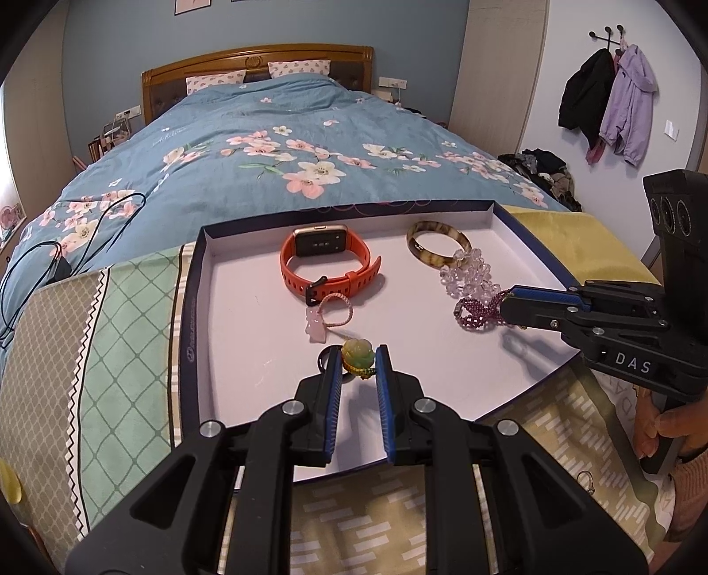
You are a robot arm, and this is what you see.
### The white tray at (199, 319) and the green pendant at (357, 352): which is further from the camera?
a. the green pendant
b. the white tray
b.

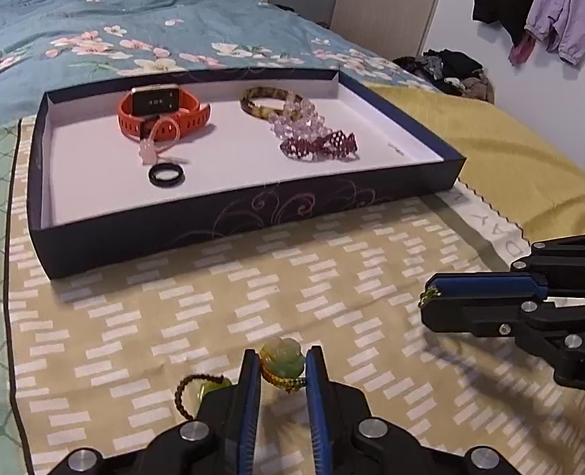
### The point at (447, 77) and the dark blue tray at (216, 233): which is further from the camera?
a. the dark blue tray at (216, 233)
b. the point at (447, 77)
b.

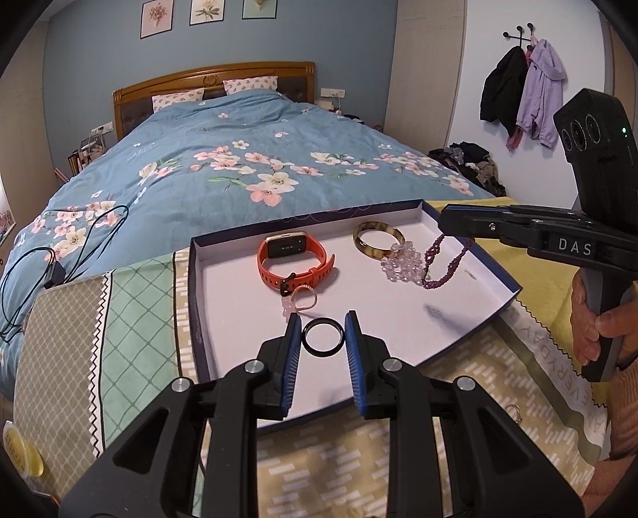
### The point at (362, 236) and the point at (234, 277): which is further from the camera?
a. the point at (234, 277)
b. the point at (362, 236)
b.

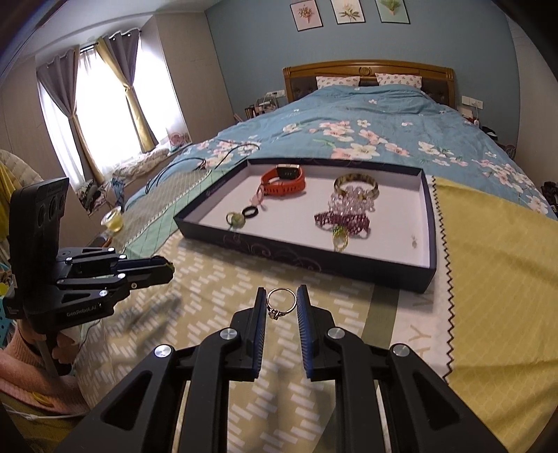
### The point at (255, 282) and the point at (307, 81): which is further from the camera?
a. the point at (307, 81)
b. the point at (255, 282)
a.

